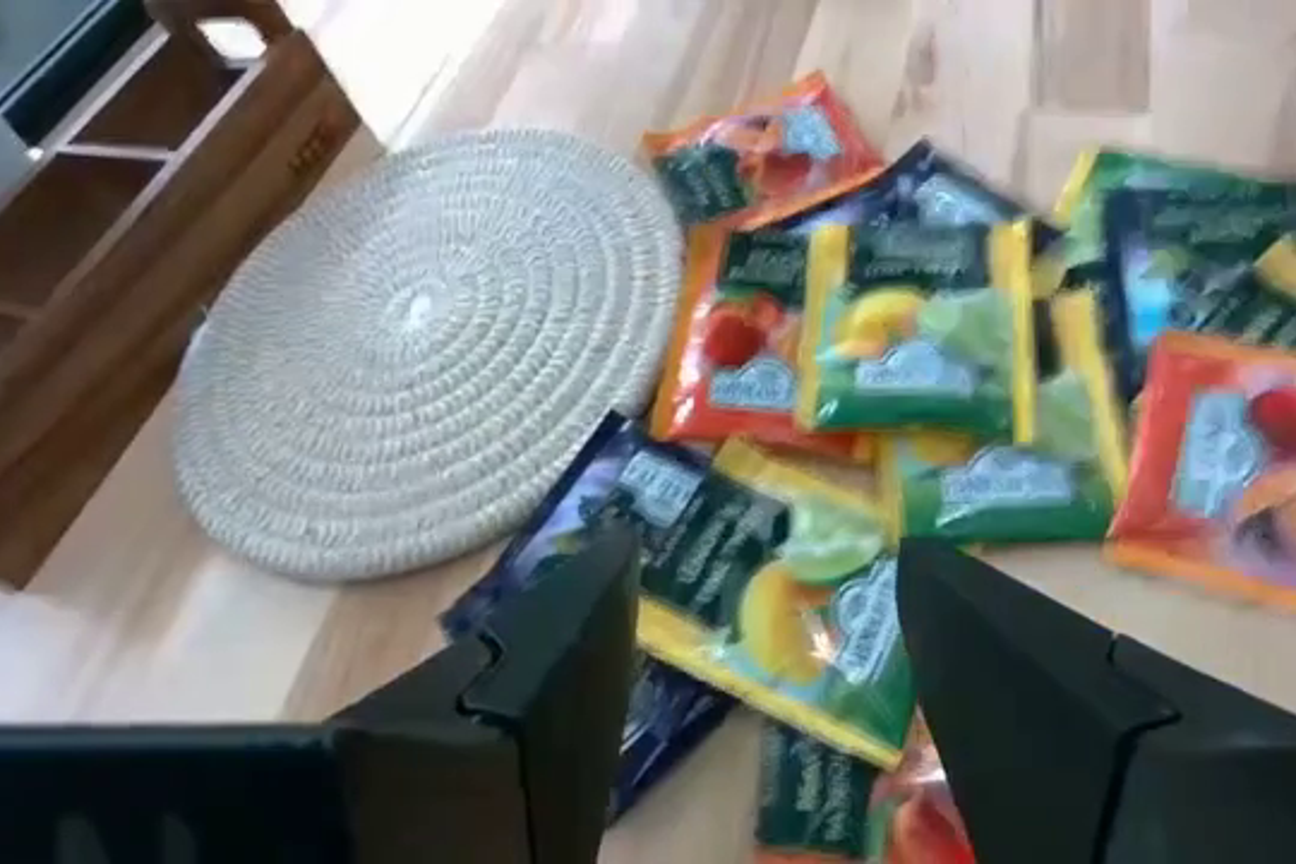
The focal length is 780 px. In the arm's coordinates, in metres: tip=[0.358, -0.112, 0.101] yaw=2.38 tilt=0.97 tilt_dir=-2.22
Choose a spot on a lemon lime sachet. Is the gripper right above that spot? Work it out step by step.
Lemon lime sachet: at (771, 598)
Spot straight below the gripper: (815, 732)
Gap right in the picture ≈ -0.009 m
Gap up in the picture ≈ 0.034 m
Picture right, in the arm's axes = (cos(yaw), sin(yaw)) = (cos(2.38), sin(2.38)) = (-0.724, 0.690)
Picture up, in the arm's axes = (-sin(yaw), cos(yaw)) = (-0.690, -0.724)
Move = gap right × picture right + gap up × picture up = -0.009 × (-0.724, 0.690) + 0.034 × (-0.690, -0.724) = (-0.017, -0.031) m
New position = tip + move = (0.358, -0.112) + (-0.017, -0.031) = (0.341, -0.143) m
Length of the move = √((-0.017)² + (-0.031)²) = 0.035 m
Lined up (within 0.02 m)? 0.035 ≥ 0.02, so no
